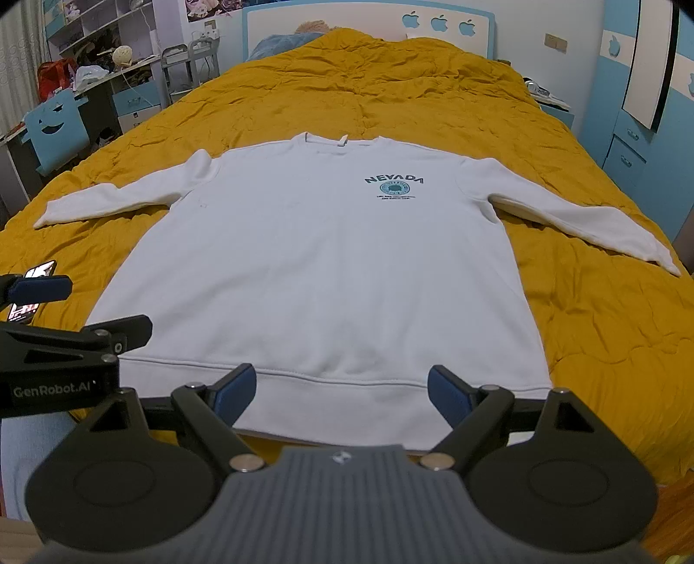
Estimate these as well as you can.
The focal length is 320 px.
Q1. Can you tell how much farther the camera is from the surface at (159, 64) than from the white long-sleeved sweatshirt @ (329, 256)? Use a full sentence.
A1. The depth gap between the white long-sleeved sweatshirt @ (329, 256) and the farther surface at (159, 64) is 101.9 centimeters.

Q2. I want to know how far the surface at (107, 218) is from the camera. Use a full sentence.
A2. The surface at (107, 218) has a depth from the camera of 47.0 centimeters.

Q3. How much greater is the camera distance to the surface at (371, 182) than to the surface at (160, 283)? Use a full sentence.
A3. The extra depth of the surface at (371, 182) over the surface at (160, 283) is 17.3 centimeters.

